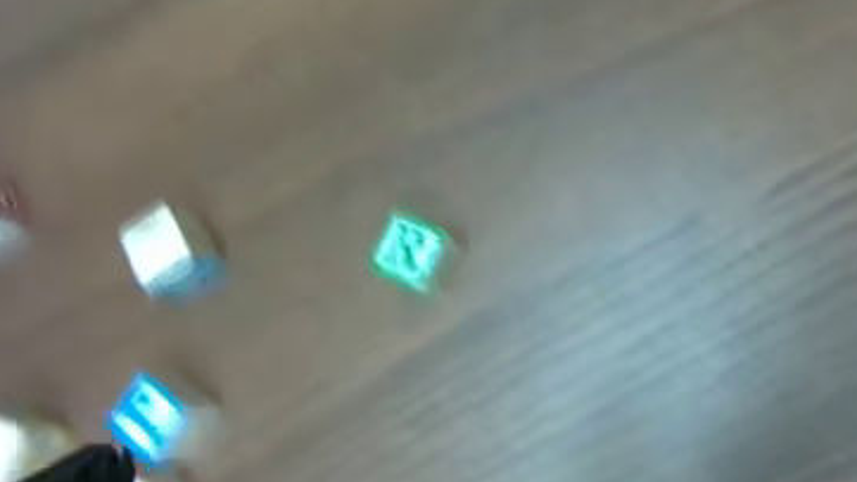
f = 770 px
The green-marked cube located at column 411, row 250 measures 3.2 centimeters across.
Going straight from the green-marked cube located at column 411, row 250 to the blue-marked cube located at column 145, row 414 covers 14.3 centimeters.
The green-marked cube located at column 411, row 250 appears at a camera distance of 34.5 centimeters.
